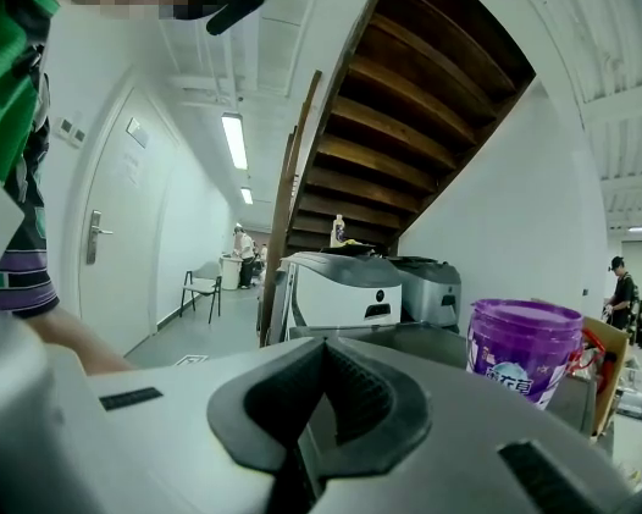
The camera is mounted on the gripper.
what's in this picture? A gripper's dark jaws are in the foreground of a white-walled room, with someone close by on the left, a door, a chair, a few people further back, and a bucket beside a box on the right.
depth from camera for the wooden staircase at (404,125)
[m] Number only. 1.09
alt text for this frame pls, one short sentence Wrist-camera view of a white-walled indoor space with a purple bucket, grey and white machines and wooden stairs overhead.
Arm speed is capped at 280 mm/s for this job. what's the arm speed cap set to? The arm speed cap is 280 mm/s.
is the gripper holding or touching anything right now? Nothing is visibly held between the dark jaws.
